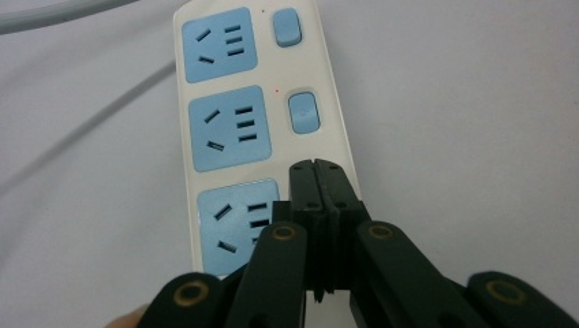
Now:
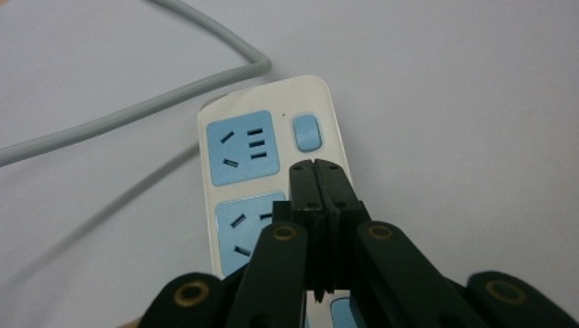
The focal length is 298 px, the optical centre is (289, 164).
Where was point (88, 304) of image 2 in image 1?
[62, 219]
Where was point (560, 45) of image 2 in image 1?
out of view
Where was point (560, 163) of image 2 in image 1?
[557, 69]
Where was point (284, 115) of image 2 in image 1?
[264, 12]
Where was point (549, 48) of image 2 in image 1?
out of view
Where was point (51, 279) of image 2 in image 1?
[25, 196]
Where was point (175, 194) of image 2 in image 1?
[153, 110]
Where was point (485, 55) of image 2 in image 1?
out of view
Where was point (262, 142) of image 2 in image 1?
[240, 39]
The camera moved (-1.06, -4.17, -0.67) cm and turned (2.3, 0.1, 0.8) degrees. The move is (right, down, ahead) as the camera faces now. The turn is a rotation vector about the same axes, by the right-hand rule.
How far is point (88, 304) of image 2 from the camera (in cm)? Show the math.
Match in image 1: (62, 219)
Lens distortion: small
Corrected for the turn = (62, 219) rotated by (-2.3, -0.1, -0.8) degrees = (60, 235)
Disparity in y = 235 − 304 = -69 px
Pixels from centre = 235 − 164 = 71 px
Depth = (focal length × move down − pixels from centre × move ahead) / disparity = (298 × (-4.17) − 71 × (-0.67)) / (-69) = (-1242.66 − (-47.57)) / (-69) = -1195.09 / (-69) = 17.3 cm
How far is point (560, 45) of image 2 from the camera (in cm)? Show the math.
Match in image 1: out of view, so can't triangulate
Estimated depth ≈ 17.0 cm
